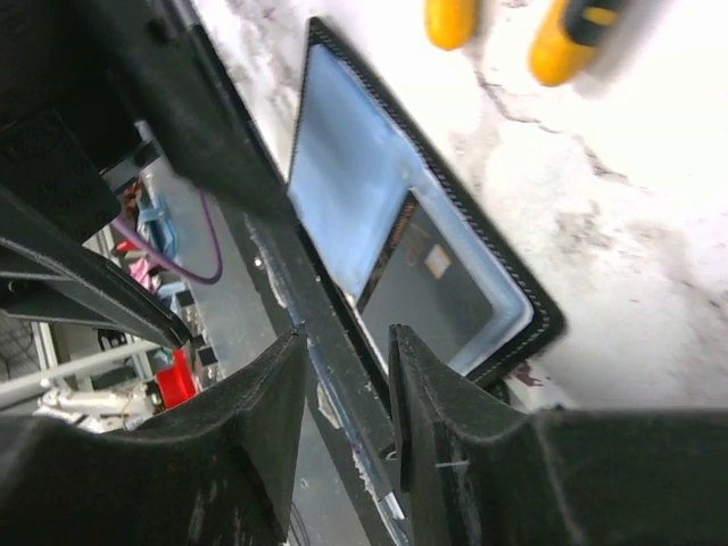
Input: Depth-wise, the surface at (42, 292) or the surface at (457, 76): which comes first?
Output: The surface at (457, 76).
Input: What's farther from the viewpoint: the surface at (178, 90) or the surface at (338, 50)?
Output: The surface at (338, 50).
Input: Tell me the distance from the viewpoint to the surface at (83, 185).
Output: 6.8in.
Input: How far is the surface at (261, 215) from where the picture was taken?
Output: 6.8in.
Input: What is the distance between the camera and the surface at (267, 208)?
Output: 6.6in.
